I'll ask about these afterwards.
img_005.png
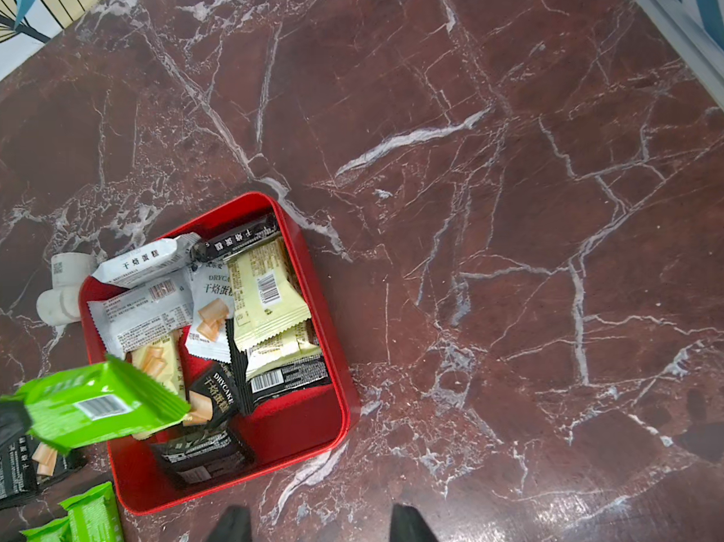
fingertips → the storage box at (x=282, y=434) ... 22.3 cm.
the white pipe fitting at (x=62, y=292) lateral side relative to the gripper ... Left.
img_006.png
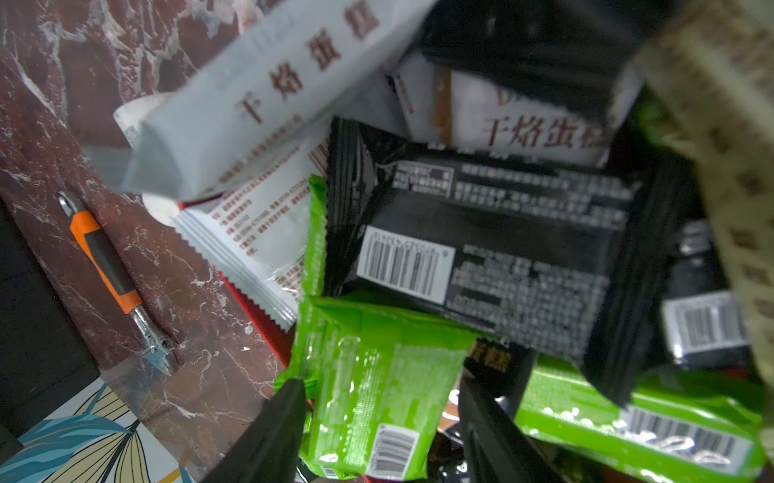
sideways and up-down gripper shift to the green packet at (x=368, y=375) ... 0.4 cm to the left / 1.4 cm up.
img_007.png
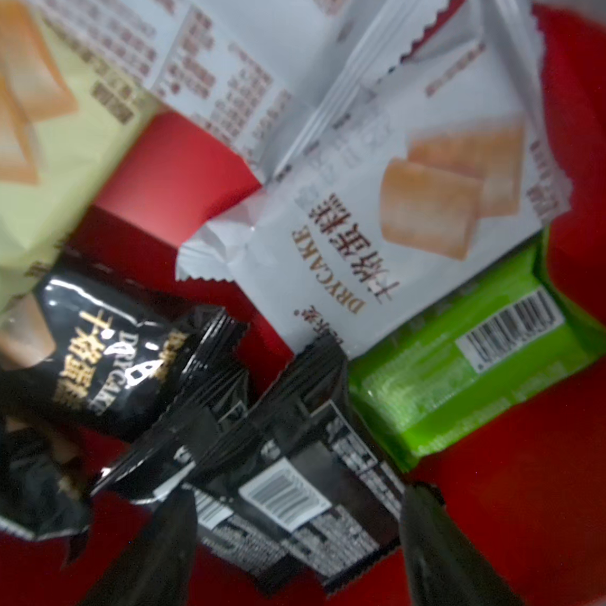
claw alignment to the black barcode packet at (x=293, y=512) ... 0.2 cm to the left / 0.8 cm down.
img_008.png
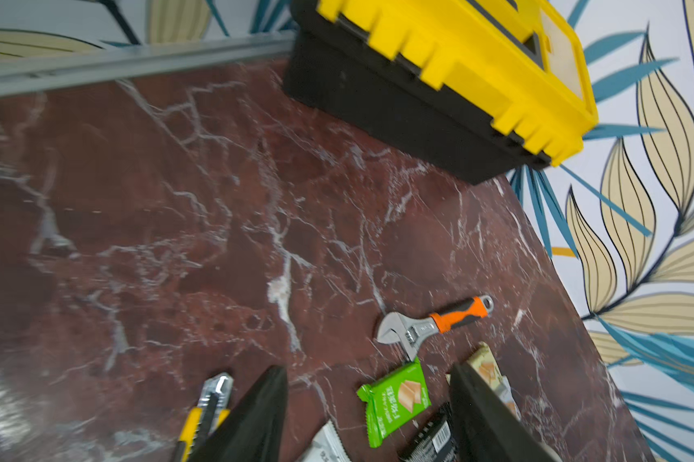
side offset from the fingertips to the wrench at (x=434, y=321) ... 8.2 cm to the right.
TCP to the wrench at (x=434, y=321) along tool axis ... 18.5 cm.
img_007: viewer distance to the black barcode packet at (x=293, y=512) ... 10.2 cm.
